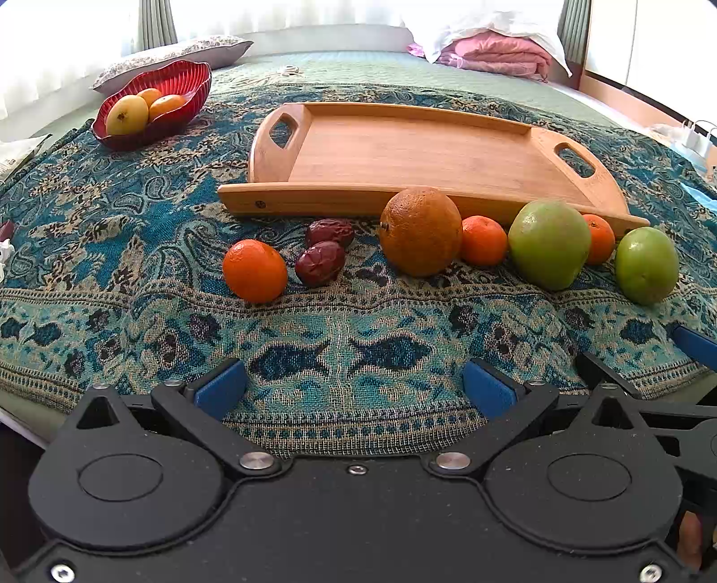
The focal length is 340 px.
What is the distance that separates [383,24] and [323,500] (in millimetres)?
1827

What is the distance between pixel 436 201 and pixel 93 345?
0.21 m

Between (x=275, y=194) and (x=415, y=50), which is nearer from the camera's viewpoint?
(x=275, y=194)

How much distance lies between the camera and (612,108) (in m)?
1.03

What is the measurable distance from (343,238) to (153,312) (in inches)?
4.70

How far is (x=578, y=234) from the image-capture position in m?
0.17

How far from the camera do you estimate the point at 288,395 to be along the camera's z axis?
0.14 meters

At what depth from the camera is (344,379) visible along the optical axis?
0.14 metres

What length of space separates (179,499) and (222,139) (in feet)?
1.31

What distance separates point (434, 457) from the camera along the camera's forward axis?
2.41 inches

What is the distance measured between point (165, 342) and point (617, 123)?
119.3cm

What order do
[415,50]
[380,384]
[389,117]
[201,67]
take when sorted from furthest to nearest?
1. [415,50]
2. [201,67]
3. [389,117]
4. [380,384]

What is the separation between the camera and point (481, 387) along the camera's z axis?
120 mm

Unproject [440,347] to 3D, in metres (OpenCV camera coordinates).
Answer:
(0.041, 0.032, 0.157)

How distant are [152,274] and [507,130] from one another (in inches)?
18.31

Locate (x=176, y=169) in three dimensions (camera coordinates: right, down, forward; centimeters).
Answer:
(-19.3, -12.1, 30.9)

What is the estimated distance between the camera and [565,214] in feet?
0.57

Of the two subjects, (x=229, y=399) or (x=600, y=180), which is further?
(x=600, y=180)

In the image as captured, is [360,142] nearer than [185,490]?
No

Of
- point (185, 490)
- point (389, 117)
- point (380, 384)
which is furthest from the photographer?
point (389, 117)

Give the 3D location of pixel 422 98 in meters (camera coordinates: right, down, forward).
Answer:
(0.117, -0.328, 0.526)

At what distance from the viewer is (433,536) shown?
4.1cm

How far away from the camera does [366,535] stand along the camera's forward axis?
0.04 m
